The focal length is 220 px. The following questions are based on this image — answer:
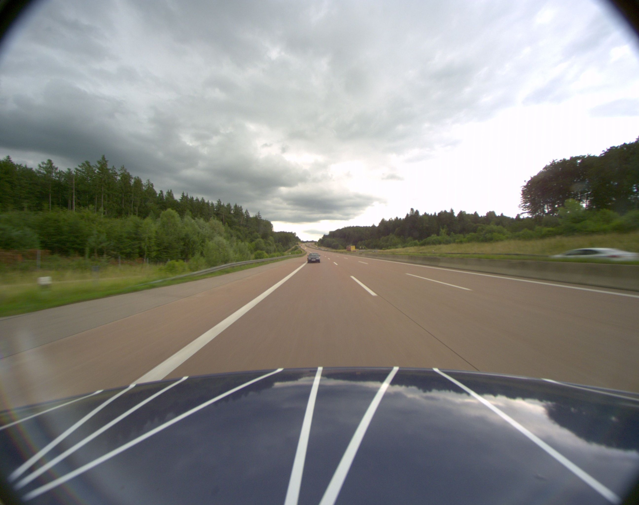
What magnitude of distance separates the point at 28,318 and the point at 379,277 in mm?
14057

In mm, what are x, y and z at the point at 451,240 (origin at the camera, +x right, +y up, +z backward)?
(38558, 4382, -66283)

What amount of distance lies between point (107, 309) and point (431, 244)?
83344 millimetres

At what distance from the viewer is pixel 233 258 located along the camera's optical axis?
1120 inches

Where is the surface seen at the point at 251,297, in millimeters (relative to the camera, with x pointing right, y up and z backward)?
(-2631, -1594, -8492)

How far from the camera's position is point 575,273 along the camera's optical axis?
29.2ft

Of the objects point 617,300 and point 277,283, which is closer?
point 617,300

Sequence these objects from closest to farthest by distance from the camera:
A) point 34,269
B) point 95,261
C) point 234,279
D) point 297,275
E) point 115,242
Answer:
point 234,279, point 297,275, point 34,269, point 95,261, point 115,242

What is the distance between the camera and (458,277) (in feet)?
41.4

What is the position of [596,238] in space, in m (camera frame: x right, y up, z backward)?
(36.23, 2.21, -29.45)

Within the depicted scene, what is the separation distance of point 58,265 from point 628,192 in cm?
11696

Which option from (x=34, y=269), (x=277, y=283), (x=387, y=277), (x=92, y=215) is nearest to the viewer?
(x=277, y=283)

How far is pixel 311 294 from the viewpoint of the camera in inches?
347

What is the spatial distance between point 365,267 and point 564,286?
43.8 feet

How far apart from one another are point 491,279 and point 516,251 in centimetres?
3437

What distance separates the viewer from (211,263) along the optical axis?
24.7 metres

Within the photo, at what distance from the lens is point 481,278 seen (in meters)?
12.1

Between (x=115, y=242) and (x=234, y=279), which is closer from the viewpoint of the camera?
(x=234, y=279)

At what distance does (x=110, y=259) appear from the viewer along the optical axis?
3024cm

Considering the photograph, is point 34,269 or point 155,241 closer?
point 34,269

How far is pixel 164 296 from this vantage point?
30.7 ft

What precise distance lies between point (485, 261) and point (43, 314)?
2029 cm

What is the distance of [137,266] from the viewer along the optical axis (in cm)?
3388
